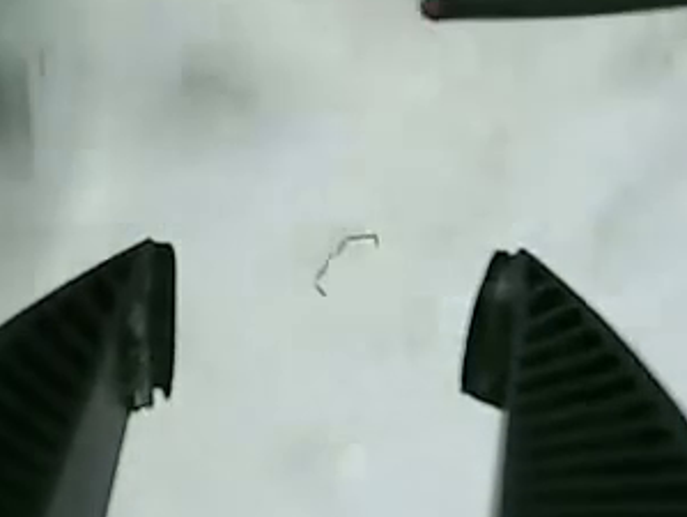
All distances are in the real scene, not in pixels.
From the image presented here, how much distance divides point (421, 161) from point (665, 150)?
3.6cm

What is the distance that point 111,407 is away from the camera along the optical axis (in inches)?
4.48

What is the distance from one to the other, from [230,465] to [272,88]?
9.0cm

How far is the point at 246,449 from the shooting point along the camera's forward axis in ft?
0.69

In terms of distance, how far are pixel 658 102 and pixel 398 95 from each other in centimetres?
3.7

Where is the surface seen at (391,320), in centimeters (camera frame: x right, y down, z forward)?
(0.8, 1.1, 18.7)

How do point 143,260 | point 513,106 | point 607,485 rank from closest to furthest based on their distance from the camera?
point 607,485 → point 143,260 → point 513,106

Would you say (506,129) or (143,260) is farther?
(506,129)

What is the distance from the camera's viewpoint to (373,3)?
0.476 ft

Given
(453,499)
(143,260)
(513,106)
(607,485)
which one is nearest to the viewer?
(607,485)

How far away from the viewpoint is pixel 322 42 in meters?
0.15

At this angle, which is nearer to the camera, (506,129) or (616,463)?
(616,463)

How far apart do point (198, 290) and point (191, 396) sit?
1.08 inches

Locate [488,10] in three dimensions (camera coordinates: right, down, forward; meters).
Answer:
(0.019, -0.033, 0.141)

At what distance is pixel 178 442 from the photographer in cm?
21.0

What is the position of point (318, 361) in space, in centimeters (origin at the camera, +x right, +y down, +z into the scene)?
(-0.5, 1.9, 19.4)

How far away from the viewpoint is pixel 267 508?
223 mm

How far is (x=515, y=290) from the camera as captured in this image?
12.4 cm

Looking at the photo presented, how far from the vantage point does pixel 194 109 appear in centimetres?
15.6

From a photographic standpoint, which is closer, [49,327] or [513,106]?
[49,327]

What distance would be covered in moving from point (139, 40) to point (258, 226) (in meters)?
0.04

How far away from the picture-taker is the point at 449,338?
19.0 centimetres
